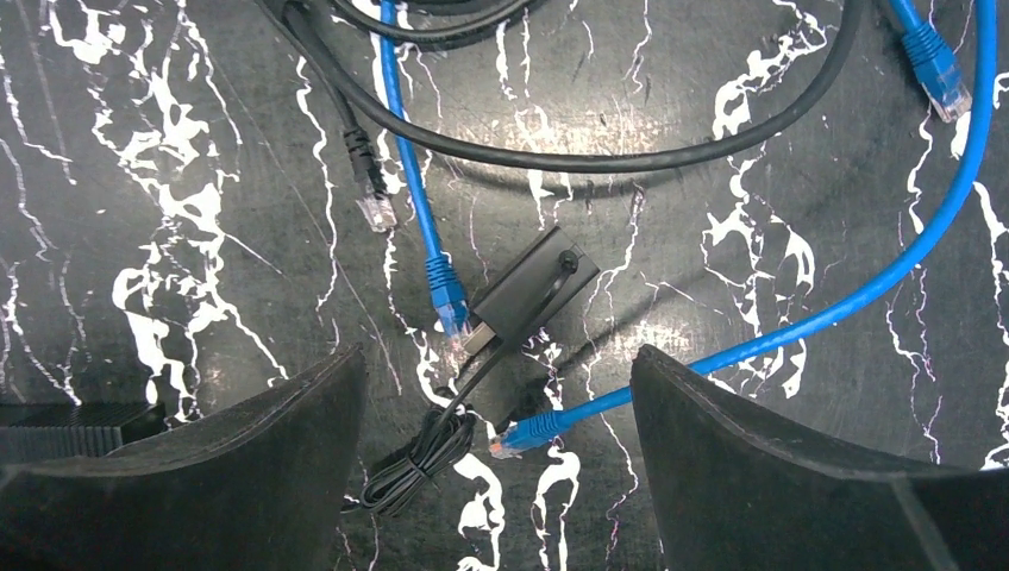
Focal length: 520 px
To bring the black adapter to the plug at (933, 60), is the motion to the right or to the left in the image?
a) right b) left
a) right
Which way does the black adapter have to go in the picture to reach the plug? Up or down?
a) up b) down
a) up
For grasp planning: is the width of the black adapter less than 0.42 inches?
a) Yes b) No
b) No
